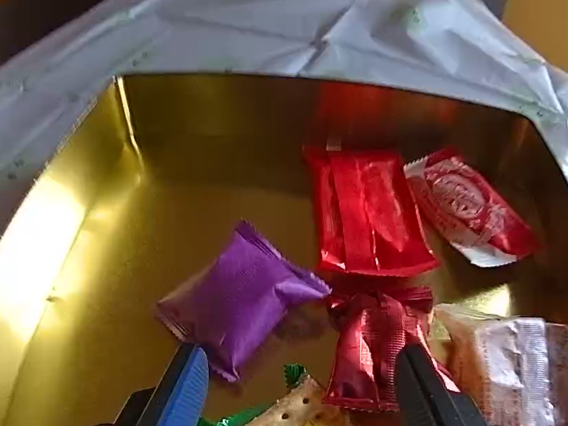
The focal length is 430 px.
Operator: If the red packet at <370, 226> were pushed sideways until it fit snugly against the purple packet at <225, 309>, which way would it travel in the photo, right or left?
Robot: left
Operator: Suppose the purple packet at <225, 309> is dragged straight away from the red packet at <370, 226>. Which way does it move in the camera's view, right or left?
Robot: left
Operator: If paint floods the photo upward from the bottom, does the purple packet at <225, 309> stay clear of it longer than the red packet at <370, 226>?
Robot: no
